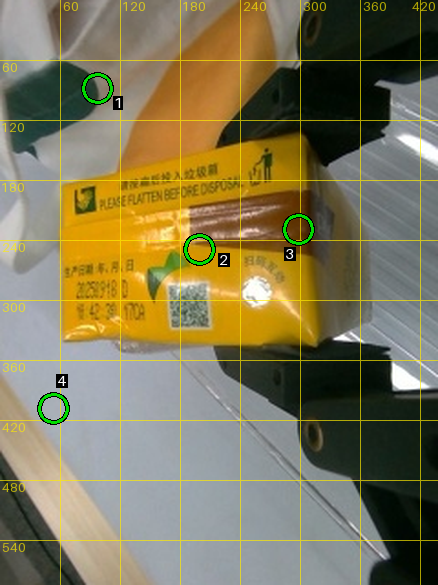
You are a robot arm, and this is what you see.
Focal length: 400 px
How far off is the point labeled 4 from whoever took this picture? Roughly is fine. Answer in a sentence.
That's 31 cm.
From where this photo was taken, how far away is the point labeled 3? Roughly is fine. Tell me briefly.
Depth: 7 cm.
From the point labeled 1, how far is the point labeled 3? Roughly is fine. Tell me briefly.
Estimated: 17 cm.
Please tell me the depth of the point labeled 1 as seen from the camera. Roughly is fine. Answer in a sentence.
I'd estimate 20 cm.
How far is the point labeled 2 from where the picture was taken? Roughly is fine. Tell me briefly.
8 cm, roughly.
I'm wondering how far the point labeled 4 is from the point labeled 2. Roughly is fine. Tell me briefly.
28 cm or so.
